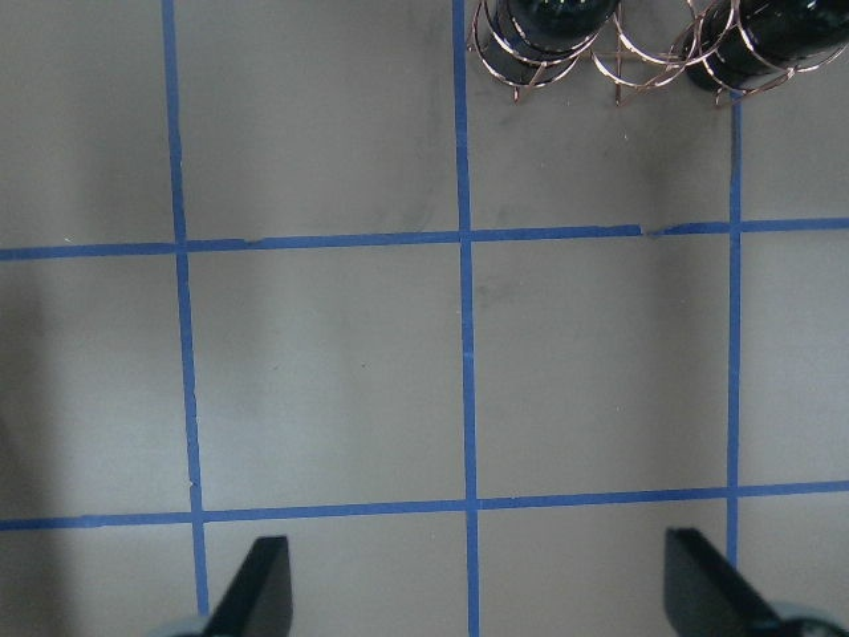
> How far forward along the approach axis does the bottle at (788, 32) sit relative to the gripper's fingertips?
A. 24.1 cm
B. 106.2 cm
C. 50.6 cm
A.
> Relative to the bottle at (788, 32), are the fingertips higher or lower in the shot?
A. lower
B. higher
A.
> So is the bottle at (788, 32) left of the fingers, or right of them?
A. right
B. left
A.
